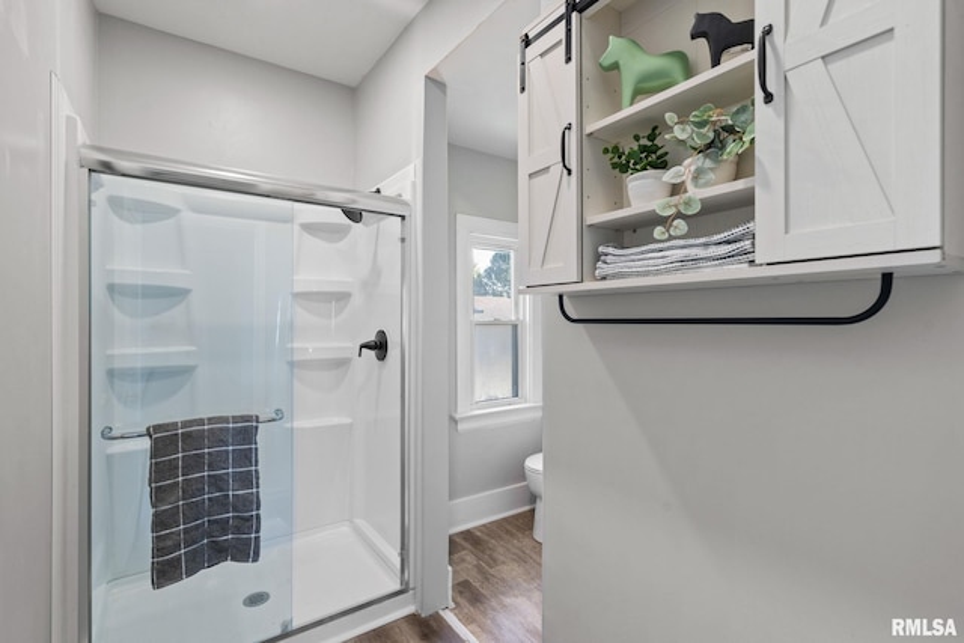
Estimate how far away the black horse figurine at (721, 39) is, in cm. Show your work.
Endpoints: (690, 38), (754, 38)
Physical span ≈ 11.9 cm
Span in pixels = 754 - 690 = 64 px
Focal length ≈ 450 px
Distance from the camera = focal length · physical span / span in pixels = 450 · 11.9 / 64 = 83.7 cm
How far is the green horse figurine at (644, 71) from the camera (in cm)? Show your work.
Endpoints: (620, 93), (689, 61)
Physical span ≈ 16.3 cm
Span in pixels = √((689 - 620)² + (93 - 61)²) = 76 px
Distance from the camera = focal length · physical span / span in pixels = 450 · 16.3 / 76 = 96.5 cm
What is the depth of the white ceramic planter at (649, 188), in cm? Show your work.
Endpoints: (627, 195), (672, 185)
Physical span ≈ 9.6 cm
Span in pixels = √((672 - 627)² + (195 - 185)²) = 46 px
Distance from the camera = focal length · physical span / span in pixels = 450 · 9.6 / 46 = 93.9 cm
